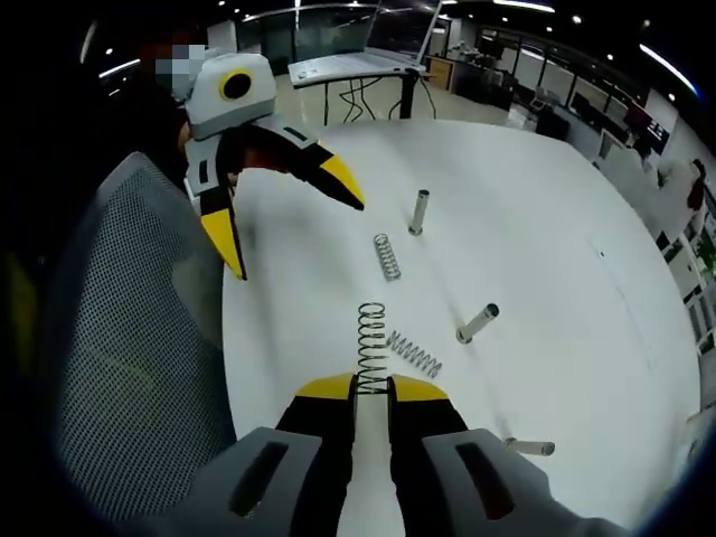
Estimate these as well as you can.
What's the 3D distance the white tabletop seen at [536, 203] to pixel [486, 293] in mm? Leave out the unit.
247
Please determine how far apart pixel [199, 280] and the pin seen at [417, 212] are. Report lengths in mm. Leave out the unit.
259
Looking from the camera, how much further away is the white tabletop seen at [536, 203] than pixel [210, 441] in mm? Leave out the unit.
187
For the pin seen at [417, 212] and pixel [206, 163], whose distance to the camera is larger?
pin seen at [417, 212]
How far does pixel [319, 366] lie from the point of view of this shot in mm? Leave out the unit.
186
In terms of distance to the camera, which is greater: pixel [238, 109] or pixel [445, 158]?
pixel [445, 158]
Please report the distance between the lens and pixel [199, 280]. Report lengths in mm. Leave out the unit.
225
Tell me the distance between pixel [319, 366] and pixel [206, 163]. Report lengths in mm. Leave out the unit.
187
